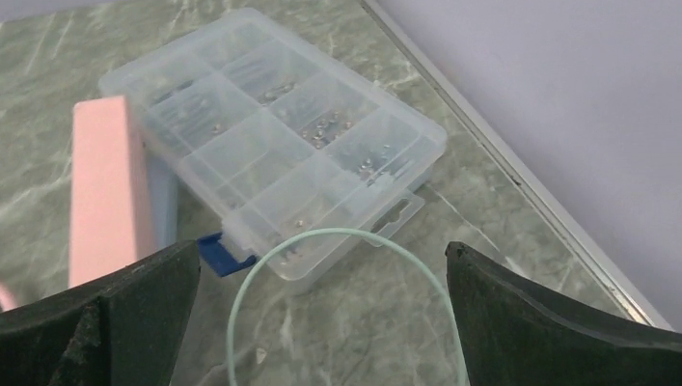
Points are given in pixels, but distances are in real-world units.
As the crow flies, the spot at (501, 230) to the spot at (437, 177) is 5.5 centimeters.
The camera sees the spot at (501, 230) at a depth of 27.0 centimeters.
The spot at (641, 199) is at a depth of 26.3 centimeters.
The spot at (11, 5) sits 38.4 centimeters from the camera.
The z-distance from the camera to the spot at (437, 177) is 29.4 centimeters.
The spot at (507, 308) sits 9.6 centimeters from the camera.
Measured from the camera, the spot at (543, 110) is 31.4 centimeters away.
